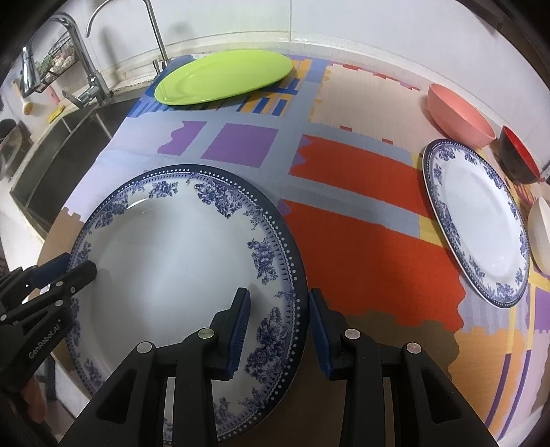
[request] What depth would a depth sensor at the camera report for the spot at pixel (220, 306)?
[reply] ~12.5 cm
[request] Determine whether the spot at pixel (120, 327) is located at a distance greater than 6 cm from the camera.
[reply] yep
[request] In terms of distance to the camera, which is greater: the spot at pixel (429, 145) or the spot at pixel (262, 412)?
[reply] the spot at pixel (429, 145)
